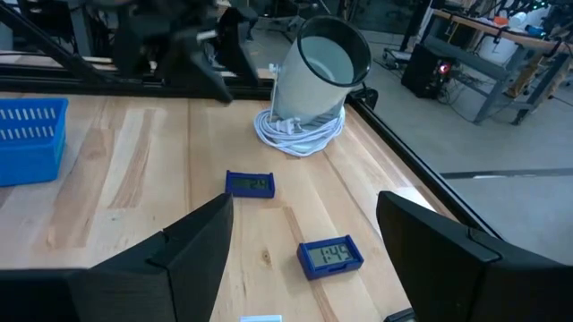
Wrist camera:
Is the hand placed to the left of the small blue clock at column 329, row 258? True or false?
true
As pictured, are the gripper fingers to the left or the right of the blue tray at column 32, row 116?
right
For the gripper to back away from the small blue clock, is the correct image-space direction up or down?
up
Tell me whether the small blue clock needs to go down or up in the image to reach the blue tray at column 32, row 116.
up
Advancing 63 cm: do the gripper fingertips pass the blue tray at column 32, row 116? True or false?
true
